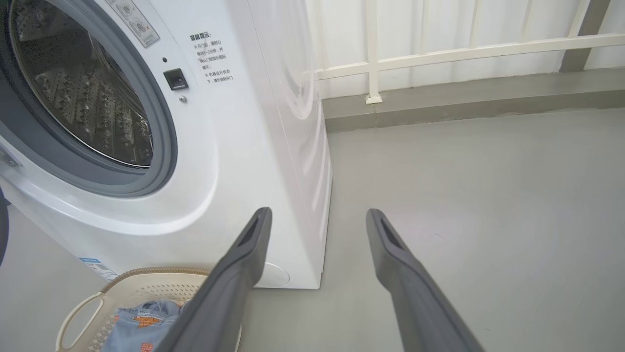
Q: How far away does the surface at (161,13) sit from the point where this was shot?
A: It's 215 millimetres away.
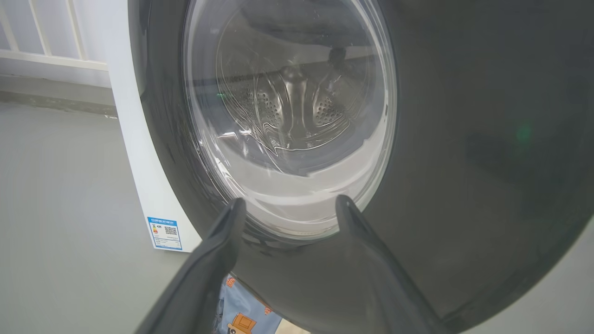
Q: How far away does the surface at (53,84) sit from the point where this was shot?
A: It's 1191 millimetres away.
